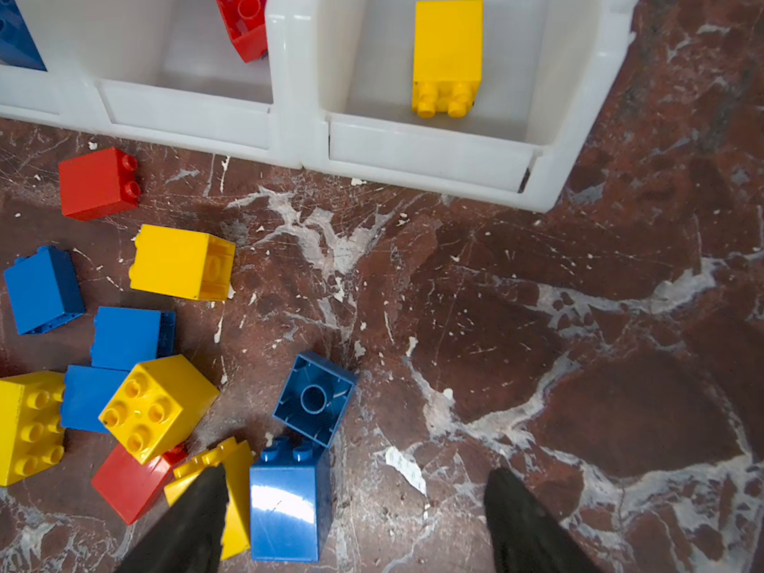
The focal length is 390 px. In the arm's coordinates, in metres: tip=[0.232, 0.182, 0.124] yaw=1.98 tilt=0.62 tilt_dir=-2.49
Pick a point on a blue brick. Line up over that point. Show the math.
Blue brick: at (45, 297)
Spot straight below the gripper: (385, 392)
Gap right in the image ≈ -0.193 m
Gap up in the image ≈ 0.048 m
Image right, in the arm's axes = (cos(yaw), sin(yaw)) = (cos(1.98), sin(1.98)) = (-0.398, 0.917)
Image up, in the arm's axes = (-sin(yaw), cos(yaw)) = (-0.917, -0.398)
Move = gap right × image right + gap up × image up = -0.193 × (-0.398, 0.917) + 0.048 × (-0.917, -0.398) = (0.033, -0.196) m
Target = tip + move = (0.232, 0.182) + (0.033, -0.196) = (0.265, -0.014) m
Distance to move = √(0.033² + (-0.196)²) = 0.199 m
Lined up before the move (within 0.02 m)? 0.199 ≥ 0.02, so no
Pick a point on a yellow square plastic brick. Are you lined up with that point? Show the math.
Yellow square plastic brick: at (448, 21)
Spot straight below the gripper: (385, 392)
Gap right in the image ≈ 0.036 m
Gap up in the image ≈ 0.168 m
Image right, in the arm's axes = (cos(yaw), sin(yaw)) = (cos(1.98), sin(1.98)) = (-0.398, 0.917)
Image up, in the arm's axes = (-sin(yaw), cos(yaw)) = (-0.917, -0.398)
Move = gap right × image right + gap up × image up = 0.036 × (-0.398, 0.917) + 0.168 × (-0.917, -0.398) = (-0.168, -0.034) m
Target = tip + move = (0.232, 0.182) + (-0.168, -0.034) = (0.064, 0.148) m
Distance to move = √((-0.168)² + (-0.034)²) = 0.171 m
Lined up (within 0.02 m)? 0.171 ≥ 0.02, so no
